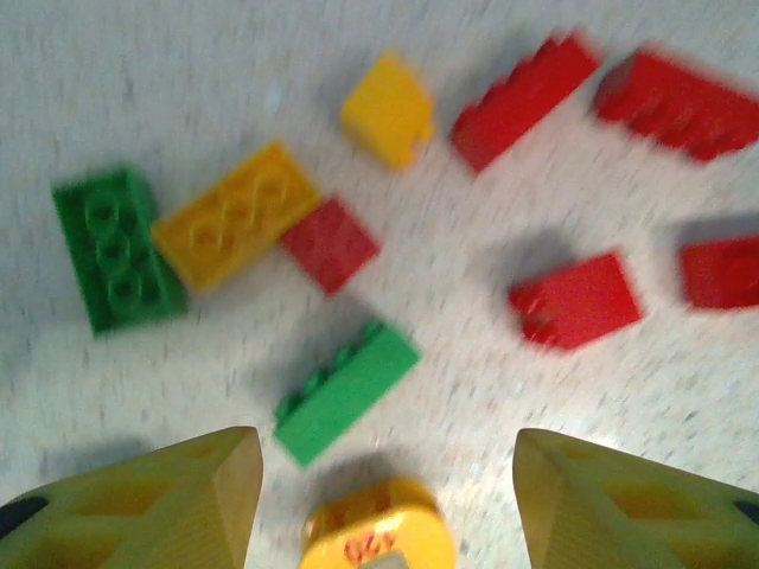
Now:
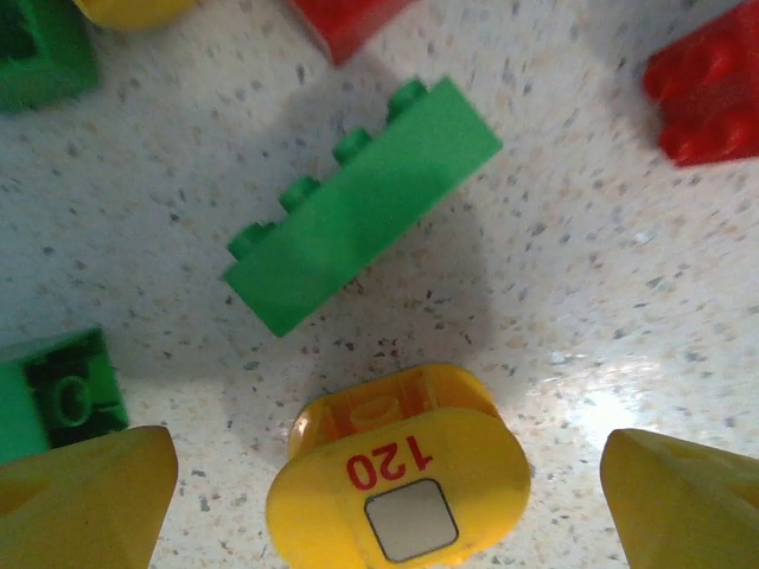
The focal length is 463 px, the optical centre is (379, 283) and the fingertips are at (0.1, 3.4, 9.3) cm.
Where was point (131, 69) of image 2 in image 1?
[206, 302]
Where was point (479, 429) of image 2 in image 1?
[423, 518]
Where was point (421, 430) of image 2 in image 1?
[389, 521]
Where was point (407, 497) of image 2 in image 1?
[382, 565]
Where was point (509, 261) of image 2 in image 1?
[439, 407]
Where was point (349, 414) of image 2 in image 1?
[344, 513]
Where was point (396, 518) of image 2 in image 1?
out of view
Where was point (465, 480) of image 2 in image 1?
[417, 552]
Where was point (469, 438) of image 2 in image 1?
[417, 524]
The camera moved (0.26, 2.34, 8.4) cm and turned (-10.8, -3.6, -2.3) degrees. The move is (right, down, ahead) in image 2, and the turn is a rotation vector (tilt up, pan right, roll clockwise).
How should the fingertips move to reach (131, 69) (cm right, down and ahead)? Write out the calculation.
Same point in image 1: (206, 302)
Lens distortion: small
With the camera's turn undone = (206, 302) rotated by (10.8, 3.6, 2.3) degrees = (238, 208)
Parallax in y = 208 − 69 = 139 px
Pixels from centre = 208 − 283 = -75 px
Depth = (focal length × move down − pixels from centre × move ahead) / parallax = (463 × 2.34 − (-75) × 8.4) / 139 = (1083.42 − (-630)) / 139 = 1713.42 / 139 = 12.3 cm
Right of the camera ≈ -6.7 cm
Down from the camera ≈ -5.8 cm
From the fingertips = (right, down, depth) − fingertips = (-6.7, -5.8, 12.3) − (0.1, 3.4, 9.3) = (-6.8, -9.2, 3.0) cm
Would the fingertips close on that exact spot? no
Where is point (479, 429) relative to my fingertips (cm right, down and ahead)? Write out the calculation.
Same point in image 1: (423, 518)
Lens distortion: small
With the camera's turn undone = (423, 518) rotated by (10.8, 3.6, 2.3) degrees = (441, 420)
Parallax in x = 441 − 479 = -38 px
Pixels from centre = 441 − 379 = 62 px
Depth = (focal length × move right − pixels from centre × move ahead) / parallax = (463 × 0.26 − 62 × 8.4) / (-38) = (120.38 − 520.8) / (-38) = -400.42 / (-38) = 10.5 cm
Right of the camera = (x − centre x) × depth / focal length = (479 − 379) × 10.5 / 463 = 2.3 cm
Down from the camera = (y − centre y) × depth / focal length = (429 − 283) × 10.5 / 463 = 3.3 cm
From the fingertips = (right, down, depth) − fingertips = (2.3, 3.3, 10.5) − (0.1, 3.4, 9.3) = (2.2, -0.1, 1.2) cm
Would the fingertips close on that exact spot? maybe
